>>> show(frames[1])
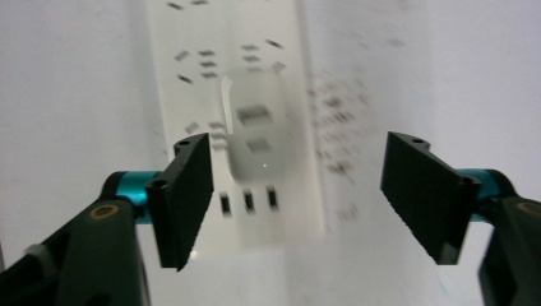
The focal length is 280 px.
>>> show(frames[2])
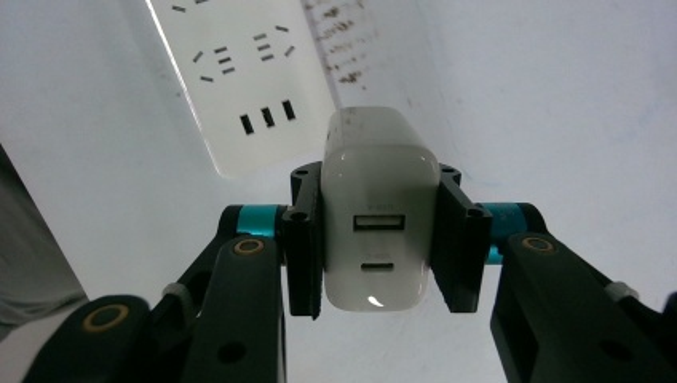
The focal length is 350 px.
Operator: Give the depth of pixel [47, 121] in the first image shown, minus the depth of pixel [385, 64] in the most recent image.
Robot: -0.061m.
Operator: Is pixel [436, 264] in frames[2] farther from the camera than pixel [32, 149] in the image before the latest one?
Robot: No.
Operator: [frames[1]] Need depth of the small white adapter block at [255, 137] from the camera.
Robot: About 0.162m.
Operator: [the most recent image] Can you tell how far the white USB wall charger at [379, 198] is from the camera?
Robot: About 0.096m.
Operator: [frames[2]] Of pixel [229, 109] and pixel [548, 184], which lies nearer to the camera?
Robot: Pixel [229, 109].
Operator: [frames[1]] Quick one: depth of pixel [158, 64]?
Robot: About 0.158m.
